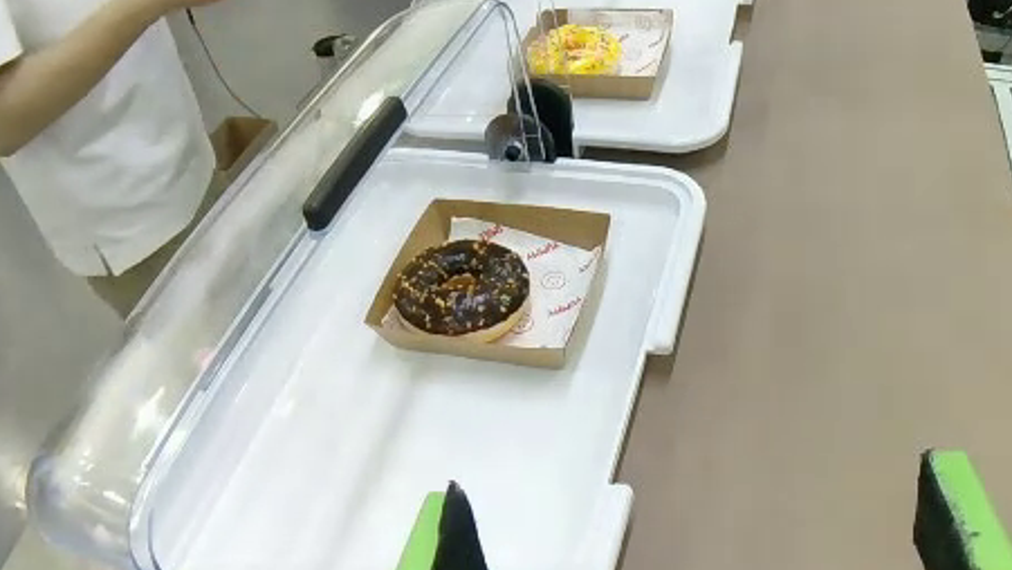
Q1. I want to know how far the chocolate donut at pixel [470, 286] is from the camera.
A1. ~54.3 cm

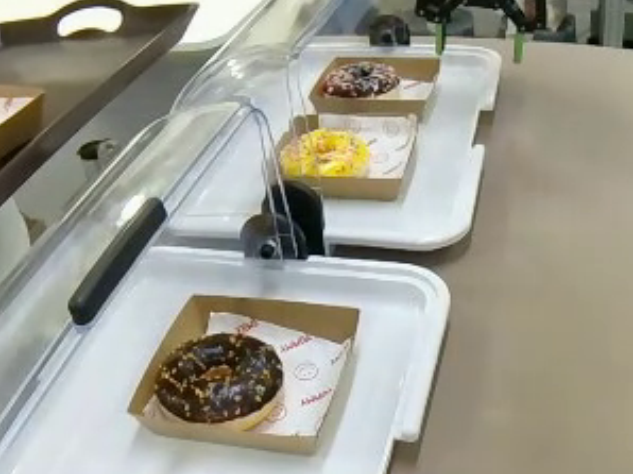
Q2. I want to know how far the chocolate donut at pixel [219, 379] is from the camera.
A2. ~53.9 cm

